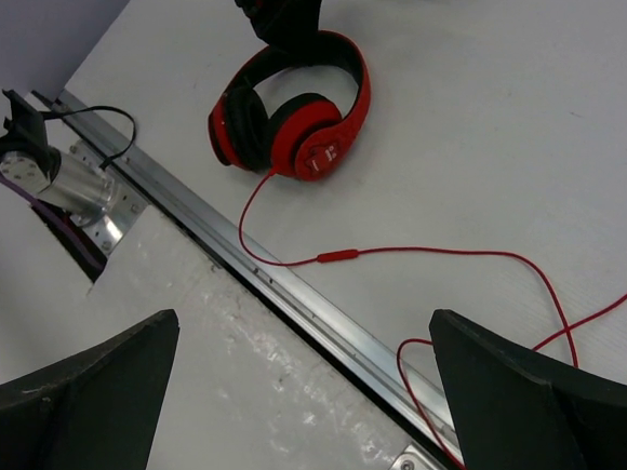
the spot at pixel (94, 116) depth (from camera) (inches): 25.6
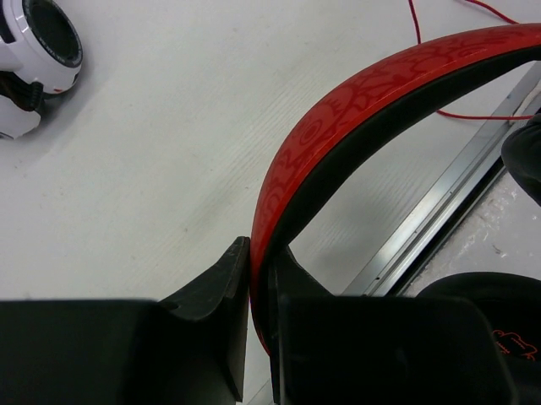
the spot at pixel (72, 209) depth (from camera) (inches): 13.5
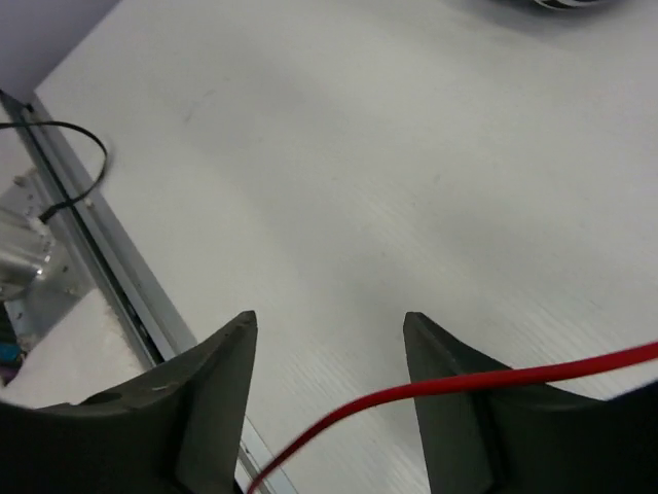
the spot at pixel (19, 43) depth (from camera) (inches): 20.4
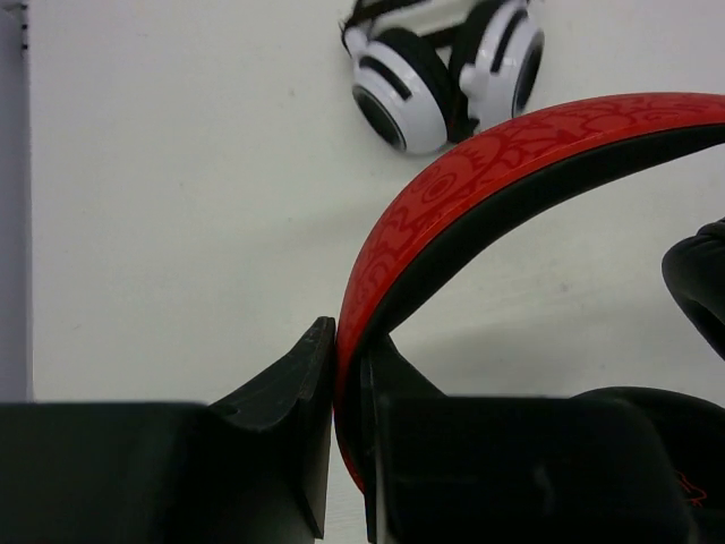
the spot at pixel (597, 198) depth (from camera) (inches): 14.3
